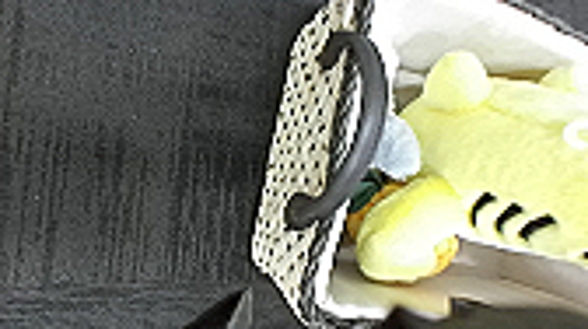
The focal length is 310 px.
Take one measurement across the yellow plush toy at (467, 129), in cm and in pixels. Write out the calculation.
Real span ≈ 14.9 cm
Endpoints: (467, 54), (467, 236)
Span in the image = 236 − 54 = 182 px
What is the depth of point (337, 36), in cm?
22.4
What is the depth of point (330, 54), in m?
0.243
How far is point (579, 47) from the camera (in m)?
0.289
